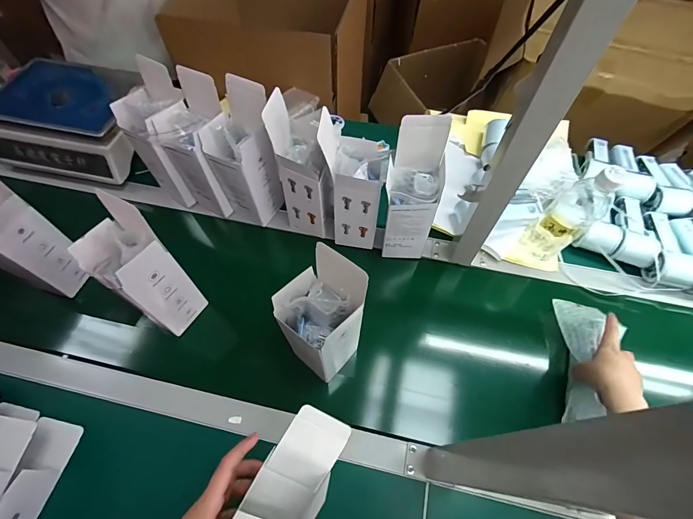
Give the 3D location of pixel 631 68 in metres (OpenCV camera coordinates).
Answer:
(0.791, -0.532, 0.969)

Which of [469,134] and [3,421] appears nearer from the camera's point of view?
[3,421]

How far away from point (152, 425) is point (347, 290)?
1.523 ft

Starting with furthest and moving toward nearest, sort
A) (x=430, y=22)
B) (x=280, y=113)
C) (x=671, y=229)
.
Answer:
(x=430, y=22) > (x=671, y=229) > (x=280, y=113)

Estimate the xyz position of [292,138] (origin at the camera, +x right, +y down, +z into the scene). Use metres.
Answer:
(-0.085, -0.191, 0.549)

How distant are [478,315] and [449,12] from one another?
1.386 metres

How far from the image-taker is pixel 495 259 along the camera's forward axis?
0.631m

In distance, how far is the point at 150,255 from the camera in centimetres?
43.2

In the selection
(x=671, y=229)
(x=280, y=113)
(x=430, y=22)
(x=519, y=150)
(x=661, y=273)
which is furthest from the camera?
(x=430, y=22)

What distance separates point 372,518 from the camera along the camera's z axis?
49.1 centimetres

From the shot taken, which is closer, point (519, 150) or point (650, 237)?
point (519, 150)

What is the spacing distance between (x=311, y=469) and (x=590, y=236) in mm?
566

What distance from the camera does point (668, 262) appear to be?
1.924ft

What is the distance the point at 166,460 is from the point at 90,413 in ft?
0.507

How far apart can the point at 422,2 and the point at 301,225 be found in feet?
4.509

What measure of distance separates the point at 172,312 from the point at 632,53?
129.4 centimetres

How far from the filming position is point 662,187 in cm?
65.3

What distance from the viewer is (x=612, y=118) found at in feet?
3.695

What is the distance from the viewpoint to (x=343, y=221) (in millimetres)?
580

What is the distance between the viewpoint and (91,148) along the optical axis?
0.652 m

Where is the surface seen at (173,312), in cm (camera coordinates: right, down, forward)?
(-26.1, 8.0, 52.7)

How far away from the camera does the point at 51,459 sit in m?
0.464

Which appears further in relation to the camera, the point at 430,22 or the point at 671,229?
the point at 430,22
